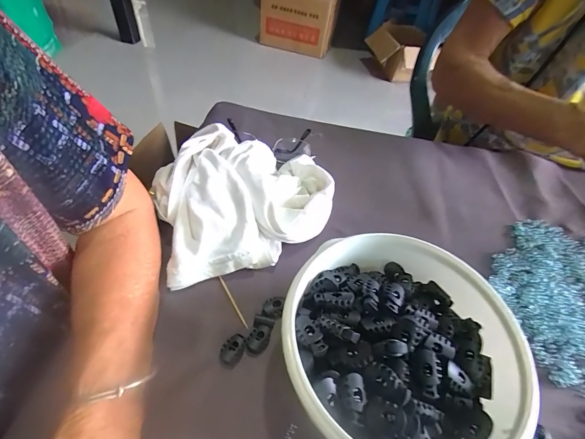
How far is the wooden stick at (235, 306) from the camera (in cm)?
29.1
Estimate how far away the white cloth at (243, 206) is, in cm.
33.4
